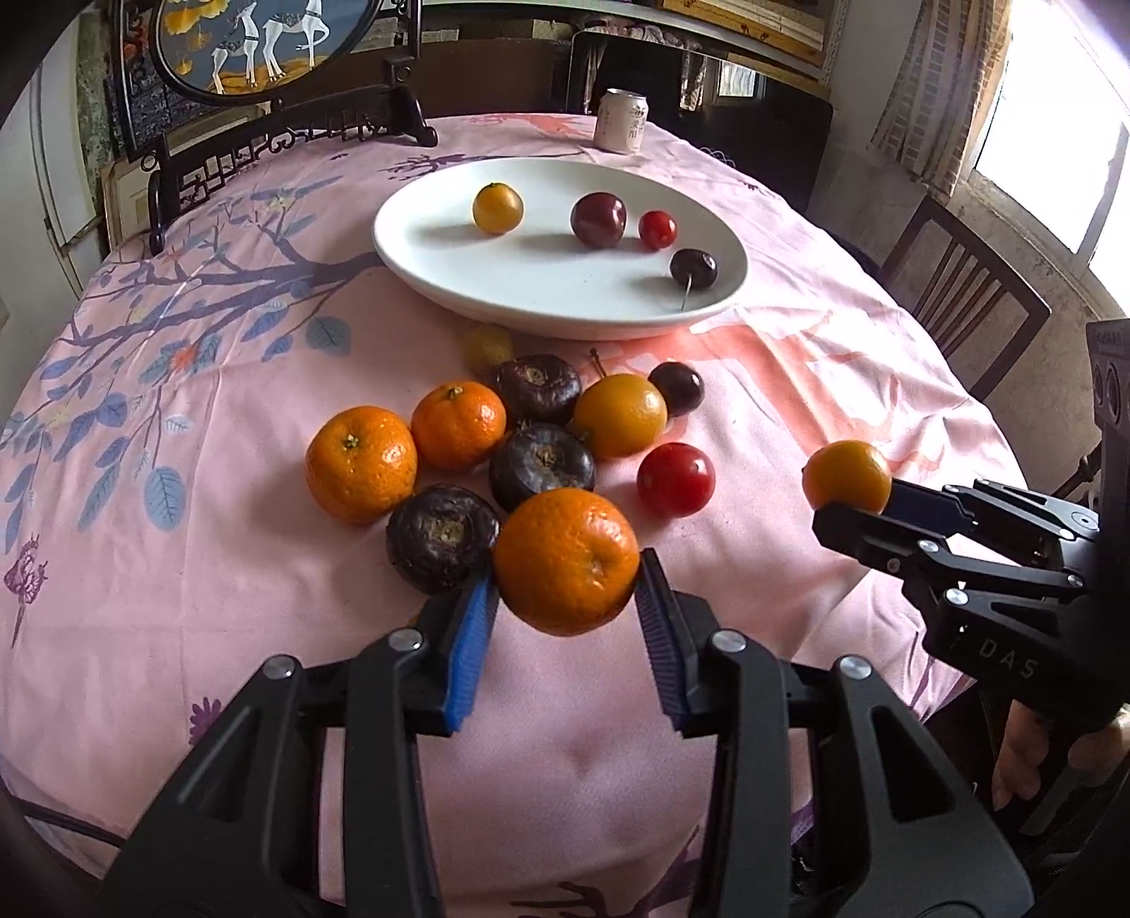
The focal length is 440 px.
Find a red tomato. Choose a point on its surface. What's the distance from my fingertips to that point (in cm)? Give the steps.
Where the fingertips would meet: pixel (564, 561), depth ≈ 13.1 cm
Red tomato: pixel (675, 479), depth ≈ 15.9 cm
Forward = object depth - fingertip depth = 15.9 - 13.1 = 2.8 cm
Right of the fingertips ≈ 4.2 cm
Down from the fingertips ≈ -2.3 cm
Total distance = sqrt(forward^2 + right^2 + down^2) = sqrt(2.8^2 + 4.2^2 + (-2.3)^2) = 5.5 cm
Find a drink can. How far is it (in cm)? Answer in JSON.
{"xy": [622, 122], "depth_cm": 44.3}
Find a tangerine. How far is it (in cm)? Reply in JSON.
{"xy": [566, 562], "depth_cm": 10.1}
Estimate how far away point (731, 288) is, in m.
0.24
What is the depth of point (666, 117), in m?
1.99
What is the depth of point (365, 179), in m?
0.35
